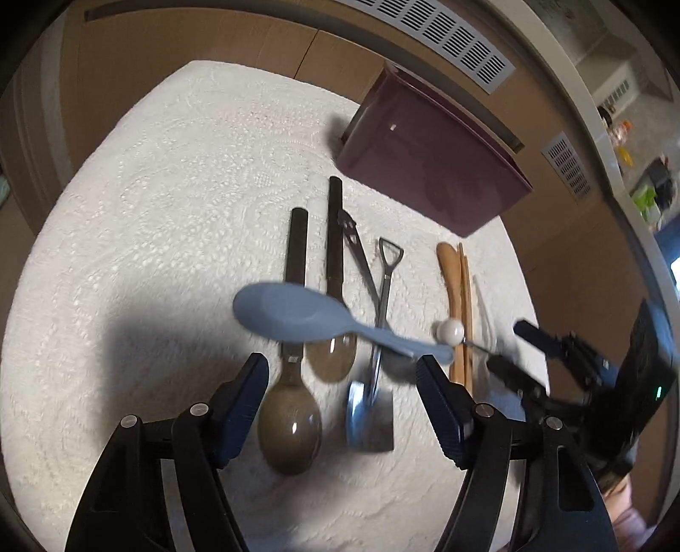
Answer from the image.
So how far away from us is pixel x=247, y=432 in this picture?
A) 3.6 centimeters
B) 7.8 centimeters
B
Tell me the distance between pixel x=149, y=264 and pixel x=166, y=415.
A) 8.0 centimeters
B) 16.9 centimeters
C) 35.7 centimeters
A
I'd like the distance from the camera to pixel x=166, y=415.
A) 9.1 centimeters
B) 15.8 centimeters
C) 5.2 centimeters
A
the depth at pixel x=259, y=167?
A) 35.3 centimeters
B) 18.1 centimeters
B
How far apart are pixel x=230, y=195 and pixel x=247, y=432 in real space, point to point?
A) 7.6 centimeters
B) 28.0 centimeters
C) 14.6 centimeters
C
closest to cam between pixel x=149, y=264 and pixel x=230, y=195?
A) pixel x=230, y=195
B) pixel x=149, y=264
B
